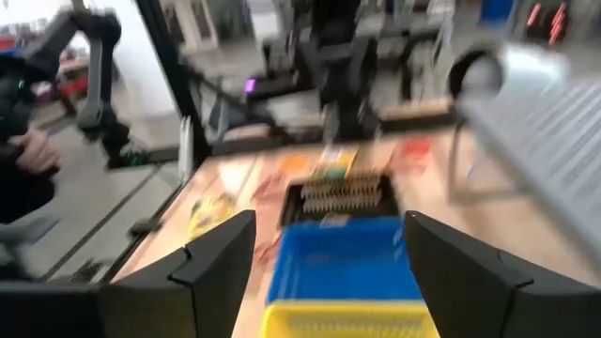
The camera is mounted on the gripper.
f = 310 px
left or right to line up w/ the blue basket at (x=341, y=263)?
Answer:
right
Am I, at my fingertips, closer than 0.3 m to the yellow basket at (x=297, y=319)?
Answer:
yep
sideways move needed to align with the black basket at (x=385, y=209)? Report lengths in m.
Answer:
0.114 m right
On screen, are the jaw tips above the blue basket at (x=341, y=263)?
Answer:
yep
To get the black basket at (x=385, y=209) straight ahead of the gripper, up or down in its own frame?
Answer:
down
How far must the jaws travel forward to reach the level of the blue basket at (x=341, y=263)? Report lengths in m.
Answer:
about 0.220 m
